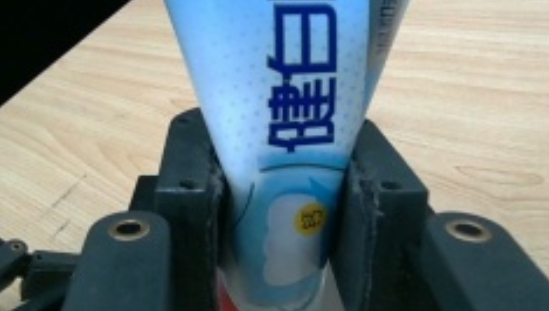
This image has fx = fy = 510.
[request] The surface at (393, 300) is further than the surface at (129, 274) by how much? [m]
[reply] 0.020
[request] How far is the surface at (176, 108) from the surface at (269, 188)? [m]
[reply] 0.276
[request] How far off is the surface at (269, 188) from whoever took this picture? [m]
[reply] 0.080
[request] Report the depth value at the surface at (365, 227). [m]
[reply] 0.077
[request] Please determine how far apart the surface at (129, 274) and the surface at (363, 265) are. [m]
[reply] 0.035
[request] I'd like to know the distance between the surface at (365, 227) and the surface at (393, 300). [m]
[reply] 0.013
